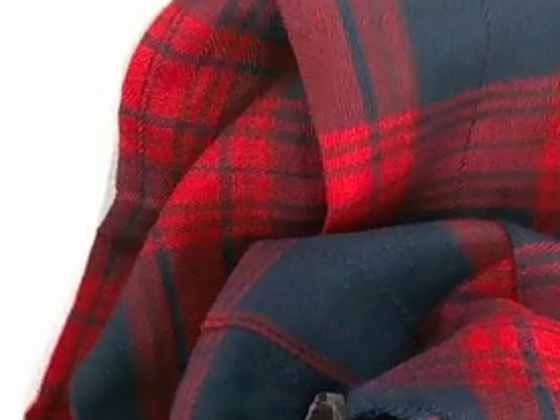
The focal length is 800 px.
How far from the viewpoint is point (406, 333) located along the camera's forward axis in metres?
0.167

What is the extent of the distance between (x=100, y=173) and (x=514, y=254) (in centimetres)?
11.2

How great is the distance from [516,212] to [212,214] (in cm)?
8.1

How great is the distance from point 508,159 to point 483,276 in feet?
0.150

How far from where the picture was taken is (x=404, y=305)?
0.554 feet

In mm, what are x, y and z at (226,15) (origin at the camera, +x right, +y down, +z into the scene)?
(-14, -49, 215)

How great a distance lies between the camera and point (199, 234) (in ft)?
0.720

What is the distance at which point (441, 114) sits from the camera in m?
0.195

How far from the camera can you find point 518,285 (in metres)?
0.170

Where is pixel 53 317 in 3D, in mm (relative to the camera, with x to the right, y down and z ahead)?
(-60, 29, 214)

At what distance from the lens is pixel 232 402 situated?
16.2 centimetres

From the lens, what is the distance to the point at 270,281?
17.3cm

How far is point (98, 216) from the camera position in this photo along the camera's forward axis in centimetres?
22.1

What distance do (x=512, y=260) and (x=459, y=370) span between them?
0.156ft

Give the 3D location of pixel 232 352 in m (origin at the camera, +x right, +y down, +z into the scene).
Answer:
(-0.010, 0.029, 0.165)

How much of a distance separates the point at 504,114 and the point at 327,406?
0.101 metres

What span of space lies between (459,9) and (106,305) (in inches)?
4.74

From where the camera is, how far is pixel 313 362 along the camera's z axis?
16.3cm
